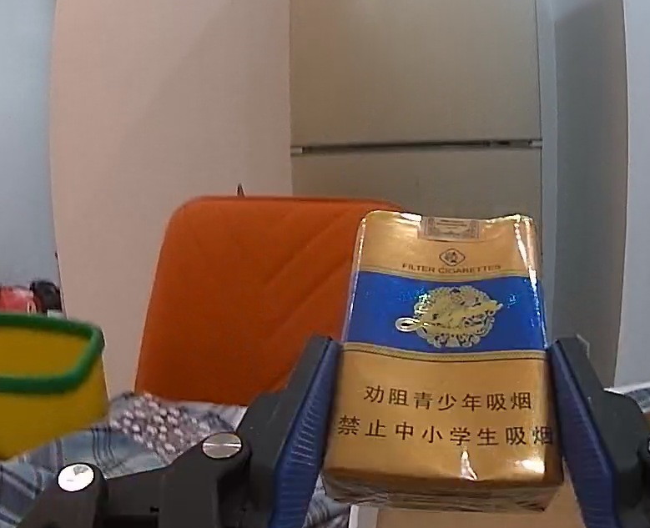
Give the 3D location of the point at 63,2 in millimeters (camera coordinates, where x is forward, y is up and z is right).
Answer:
(1465, 855, -970)

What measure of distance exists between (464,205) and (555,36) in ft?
2.749

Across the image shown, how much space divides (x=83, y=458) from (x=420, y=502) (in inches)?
12.01

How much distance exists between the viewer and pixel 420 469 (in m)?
0.095

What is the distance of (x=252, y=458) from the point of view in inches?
3.15

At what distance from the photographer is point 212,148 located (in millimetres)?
1538

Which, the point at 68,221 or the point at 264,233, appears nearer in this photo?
the point at 264,233

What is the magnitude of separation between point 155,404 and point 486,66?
0.894m

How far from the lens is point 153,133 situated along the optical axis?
154.2 cm

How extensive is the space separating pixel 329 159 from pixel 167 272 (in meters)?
0.502

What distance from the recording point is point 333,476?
100 mm

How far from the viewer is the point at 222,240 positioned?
0.582m

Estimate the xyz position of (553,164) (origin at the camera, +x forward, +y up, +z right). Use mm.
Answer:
(1495, 314, 722)

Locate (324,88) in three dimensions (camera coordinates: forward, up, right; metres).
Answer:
(0.989, 0.348, -0.010)

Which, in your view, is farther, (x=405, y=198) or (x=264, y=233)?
(x=405, y=198)

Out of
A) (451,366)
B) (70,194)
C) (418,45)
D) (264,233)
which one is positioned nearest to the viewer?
(451,366)

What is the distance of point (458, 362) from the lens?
0.109 meters

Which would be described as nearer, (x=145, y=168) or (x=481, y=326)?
(x=481, y=326)

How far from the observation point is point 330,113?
998 mm

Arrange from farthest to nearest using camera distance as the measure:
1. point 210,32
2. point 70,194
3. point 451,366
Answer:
point 70,194, point 210,32, point 451,366

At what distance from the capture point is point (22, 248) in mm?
2933

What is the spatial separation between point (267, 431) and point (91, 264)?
69.43 inches

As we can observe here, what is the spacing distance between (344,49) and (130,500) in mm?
1010
